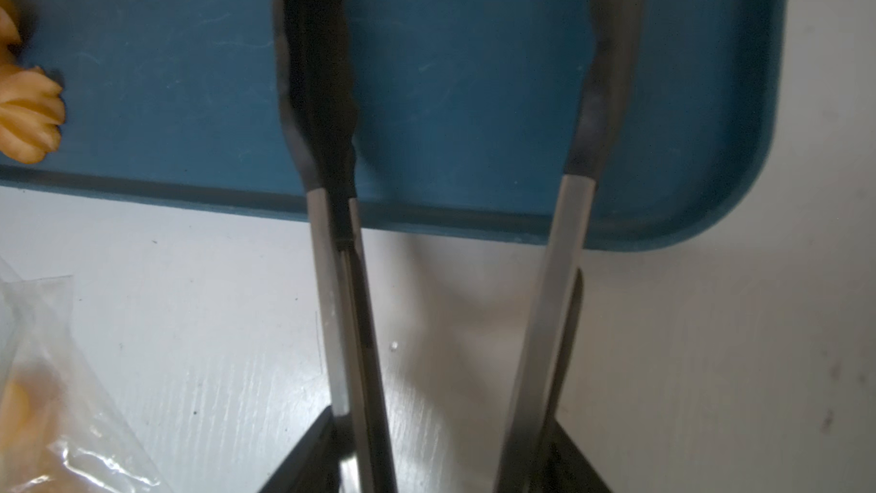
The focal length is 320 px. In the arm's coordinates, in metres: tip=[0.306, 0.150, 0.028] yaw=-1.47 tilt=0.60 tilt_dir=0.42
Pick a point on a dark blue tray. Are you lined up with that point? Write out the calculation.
Dark blue tray: pixel (150, 33)
Where the gripper would land, going straight down: (442, 399)
Offset right in the image ≈ -0.130 m
Offset up in the image ≈ 0.140 m
Image right, in the arm's axes = (cos(yaw), sin(yaw)) = (cos(-1.47), sin(-1.47)) = (0.101, -0.995)
Image up, in the arm's axes = (-sin(yaw), cos(yaw)) = (0.995, 0.101)
Move = offset right × image right + offset up × image up = -0.130 × (0.101, -0.995) + 0.140 × (0.995, 0.101) = (0.126, 0.143) m
Goal = tip + move = (0.306, 0.150) + (0.126, 0.143) = (0.432, 0.293) m
Distance to move = √(0.126² + 0.143²) = 0.191 m
Lined up (within 0.02 m)? 0.191 ≥ 0.02, so no
